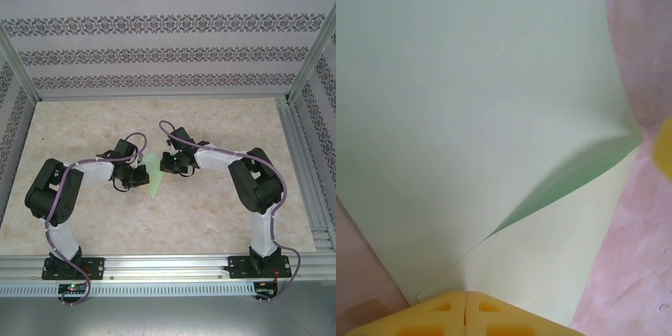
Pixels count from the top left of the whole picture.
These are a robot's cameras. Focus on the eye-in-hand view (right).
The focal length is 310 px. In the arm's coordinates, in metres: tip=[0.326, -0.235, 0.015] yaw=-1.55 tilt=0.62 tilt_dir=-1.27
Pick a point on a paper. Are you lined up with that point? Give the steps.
Paper: at (445, 118)
Where the gripper would land if lowered straight down: (463, 303)
Error right in the image ≈ -0.006 m
Error up in the image ≈ 0.055 m
Image right, in the arm's axes = (cos(yaw), sin(yaw)) = (cos(-1.55), sin(-1.55)) = (0.021, -1.000)
Image up, in the arm's axes = (-sin(yaw), cos(yaw)) = (1.000, 0.021)
Move = error right × image right + error up × image up = -0.006 × (0.021, -1.000) + 0.055 × (1.000, 0.021) = (0.055, 0.007) m
Goal = tip + move = (0.326, -0.235) + (0.055, 0.007) = (0.381, -0.228) m
Length of the move = √(0.055² + 0.007²) = 0.055 m
Lined up (within 0.02 m)? 0.055 ≥ 0.02, so no
